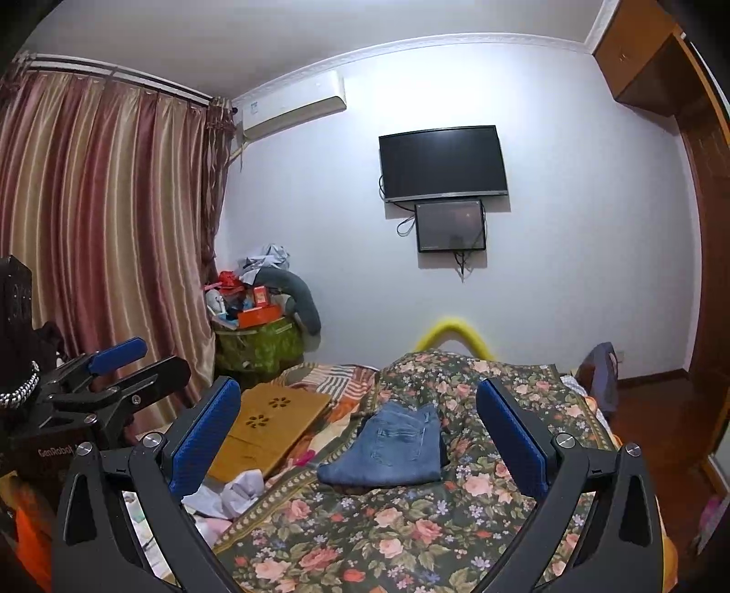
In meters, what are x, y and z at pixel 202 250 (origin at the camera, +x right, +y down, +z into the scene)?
(-1.158, -0.389, 1.857)

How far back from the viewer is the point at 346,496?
1.534 feet

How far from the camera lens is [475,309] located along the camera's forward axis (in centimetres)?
159.4

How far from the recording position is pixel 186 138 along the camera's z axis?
1569 mm

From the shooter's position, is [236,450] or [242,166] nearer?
[236,450]

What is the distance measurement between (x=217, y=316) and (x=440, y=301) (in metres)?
1.40

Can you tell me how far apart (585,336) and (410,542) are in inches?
68.84

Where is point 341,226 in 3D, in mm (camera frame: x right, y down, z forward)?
(-106, -496, 1790)

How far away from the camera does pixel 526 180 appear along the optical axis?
1339mm

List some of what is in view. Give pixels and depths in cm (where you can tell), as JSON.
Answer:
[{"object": "curtain", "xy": [101, 237]}, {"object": "cluttered green bin", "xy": [258, 342], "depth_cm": 159.4}, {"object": "wooden lap board", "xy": [269, 427], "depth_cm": 78.3}]

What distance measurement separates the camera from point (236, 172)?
6.604ft

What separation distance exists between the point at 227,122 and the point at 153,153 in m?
0.80

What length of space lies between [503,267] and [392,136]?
1.03 meters

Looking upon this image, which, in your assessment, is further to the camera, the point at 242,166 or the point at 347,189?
the point at 242,166

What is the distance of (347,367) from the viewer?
4.145ft

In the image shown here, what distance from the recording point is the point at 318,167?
1771 mm

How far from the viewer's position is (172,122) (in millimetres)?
1393

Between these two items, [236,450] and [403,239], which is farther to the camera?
[403,239]
